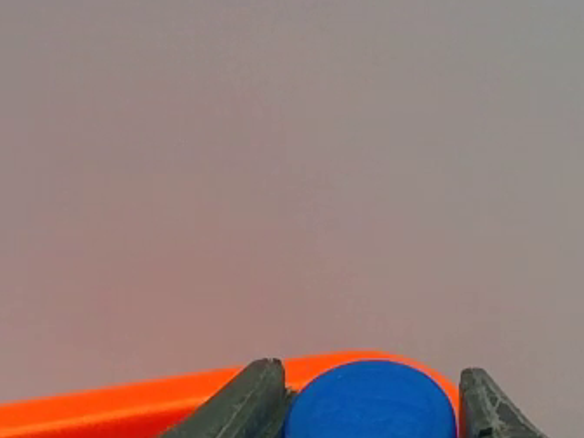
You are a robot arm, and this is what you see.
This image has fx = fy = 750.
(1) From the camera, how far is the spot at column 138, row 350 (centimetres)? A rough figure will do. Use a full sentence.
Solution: From the lens, the spot at column 138, row 350 is about 47 cm away.
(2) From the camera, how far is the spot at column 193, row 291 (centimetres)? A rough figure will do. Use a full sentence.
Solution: From the lens, the spot at column 193, row 291 is about 45 cm away.
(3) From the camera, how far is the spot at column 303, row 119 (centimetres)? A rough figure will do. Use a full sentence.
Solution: From the lens, the spot at column 303, row 119 is about 39 cm away.
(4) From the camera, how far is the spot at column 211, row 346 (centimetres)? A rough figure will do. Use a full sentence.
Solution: From the lens, the spot at column 211, row 346 is about 47 cm away.
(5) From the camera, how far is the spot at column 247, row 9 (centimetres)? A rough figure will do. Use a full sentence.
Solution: From the lens, the spot at column 247, row 9 is about 36 cm away.
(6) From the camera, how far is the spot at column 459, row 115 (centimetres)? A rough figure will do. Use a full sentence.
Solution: From the lens, the spot at column 459, row 115 is about 39 cm away.
